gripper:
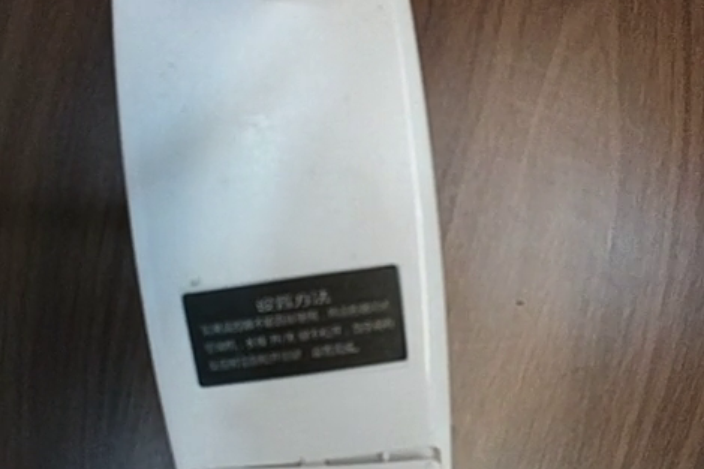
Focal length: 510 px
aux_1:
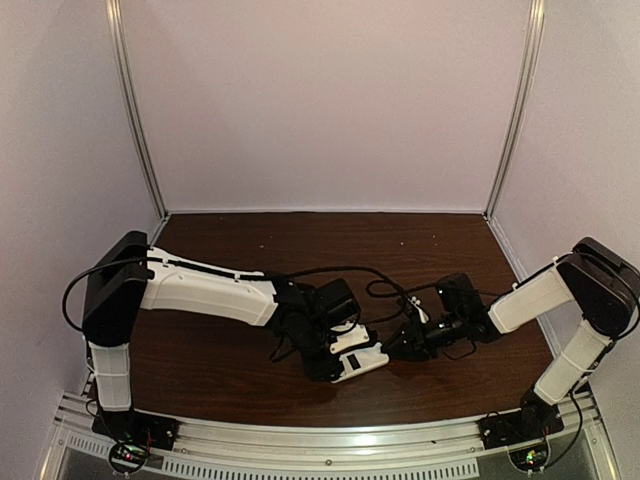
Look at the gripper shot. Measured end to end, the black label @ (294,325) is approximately four centimetres.
